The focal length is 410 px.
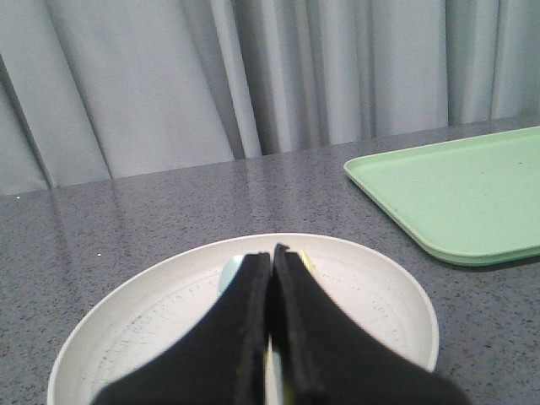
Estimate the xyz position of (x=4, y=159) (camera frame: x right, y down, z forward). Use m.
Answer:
(-0.394, -0.035, 0.618)

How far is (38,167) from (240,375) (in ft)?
2.204

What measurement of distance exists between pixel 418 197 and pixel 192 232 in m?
0.227

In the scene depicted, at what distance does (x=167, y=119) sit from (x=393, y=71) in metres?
0.353

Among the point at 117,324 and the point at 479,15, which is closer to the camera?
the point at 117,324

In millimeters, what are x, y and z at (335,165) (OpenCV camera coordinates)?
(87, -24, 554)

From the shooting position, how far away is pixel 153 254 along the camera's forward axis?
38.2 cm

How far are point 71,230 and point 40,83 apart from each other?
0.239 meters

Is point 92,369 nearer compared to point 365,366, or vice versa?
point 365,366

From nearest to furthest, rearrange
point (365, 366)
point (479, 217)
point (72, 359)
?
point (365, 366)
point (72, 359)
point (479, 217)

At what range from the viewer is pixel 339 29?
60.4 centimetres

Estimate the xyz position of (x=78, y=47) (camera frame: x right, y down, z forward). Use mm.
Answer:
(-265, -188, 577)

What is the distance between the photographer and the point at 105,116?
613 millimetres

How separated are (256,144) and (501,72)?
0.393 meters

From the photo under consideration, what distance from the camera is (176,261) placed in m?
0.308

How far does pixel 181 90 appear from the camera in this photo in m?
0.609

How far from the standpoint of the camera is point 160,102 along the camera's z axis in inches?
24.11

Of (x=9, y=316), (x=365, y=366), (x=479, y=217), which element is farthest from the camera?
(x=479, y=217)

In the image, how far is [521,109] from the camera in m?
0.666

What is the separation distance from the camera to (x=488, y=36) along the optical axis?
2.043ft

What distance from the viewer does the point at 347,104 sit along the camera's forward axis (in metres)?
0.645

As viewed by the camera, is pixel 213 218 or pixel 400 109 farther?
pixel 400 109

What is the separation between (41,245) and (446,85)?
604mm
